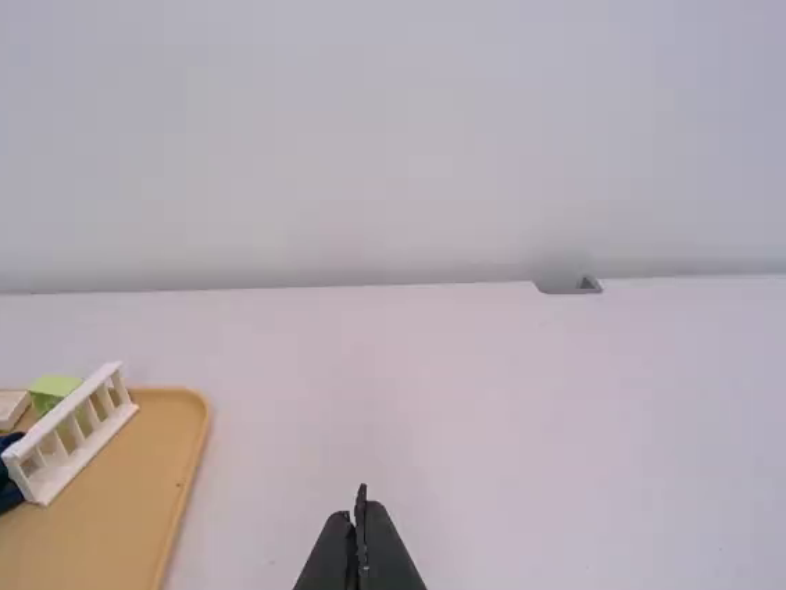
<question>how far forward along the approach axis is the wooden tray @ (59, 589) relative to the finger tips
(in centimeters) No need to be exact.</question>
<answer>12</answer>
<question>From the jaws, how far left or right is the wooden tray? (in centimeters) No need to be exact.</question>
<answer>left by 15</answer>
